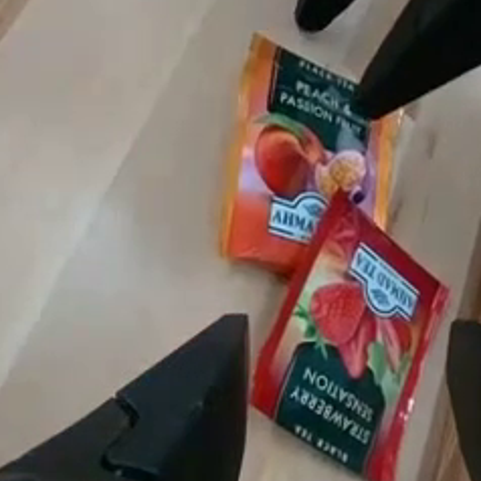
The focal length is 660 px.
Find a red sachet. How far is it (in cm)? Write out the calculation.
Location: (354, 326)
Endpoints: (317, 449), (382, 231)
Apparent span = sqrt((382 - 317)^2 + (449 - 231)^2) = 227 px
Actual span ≈ 7.4 cm
Depth = focal length * actual span / apparent span = 660 * 7.4 / 227 = 21.5 cm
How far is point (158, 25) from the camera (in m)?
0.205
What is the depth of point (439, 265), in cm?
24.9
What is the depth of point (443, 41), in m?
0.179
